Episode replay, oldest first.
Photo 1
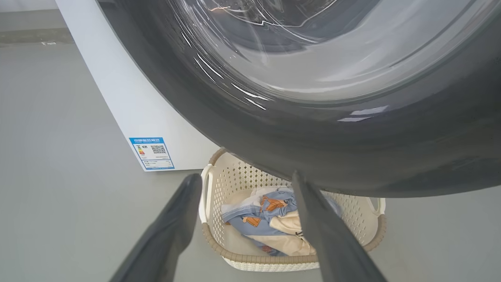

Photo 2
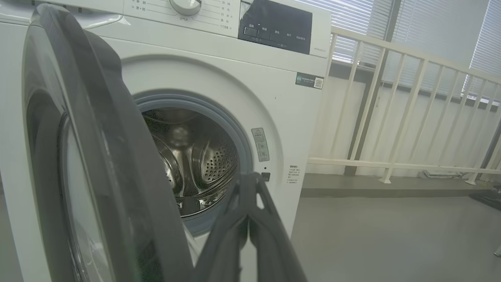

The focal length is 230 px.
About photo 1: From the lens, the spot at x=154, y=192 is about 514 mm away.
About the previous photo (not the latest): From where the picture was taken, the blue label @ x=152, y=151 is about 477 mm away.
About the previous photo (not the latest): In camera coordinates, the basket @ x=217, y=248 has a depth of 307 mm.
